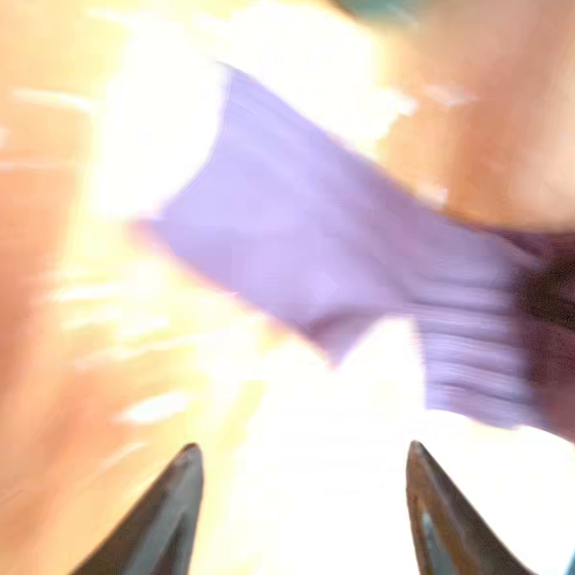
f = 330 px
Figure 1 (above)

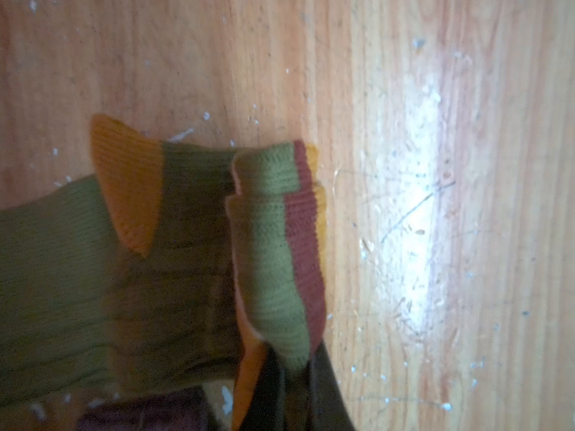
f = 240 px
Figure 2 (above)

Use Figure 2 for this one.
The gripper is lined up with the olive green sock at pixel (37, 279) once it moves 12.0 centimeters left and 0.8 centimeters up.
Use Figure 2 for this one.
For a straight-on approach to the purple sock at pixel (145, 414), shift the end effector 6.9 centimeters left and 4.4 centimeters down.
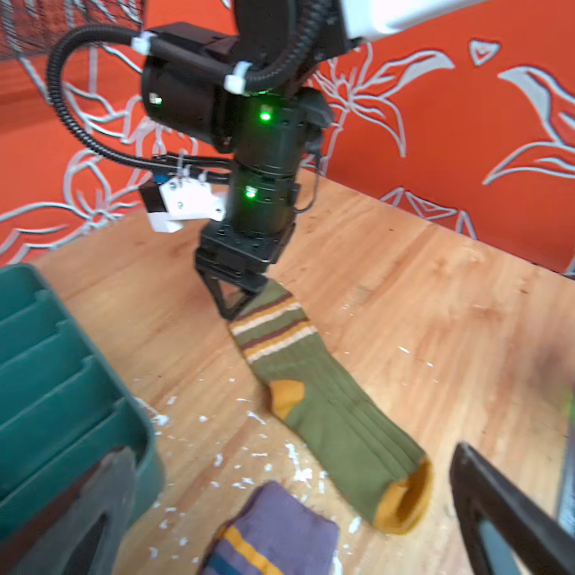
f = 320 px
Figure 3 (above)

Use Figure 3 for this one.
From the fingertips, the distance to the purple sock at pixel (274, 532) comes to 22.8 centimeters.
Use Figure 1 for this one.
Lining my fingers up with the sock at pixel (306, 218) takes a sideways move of 0.5 centimeters right.
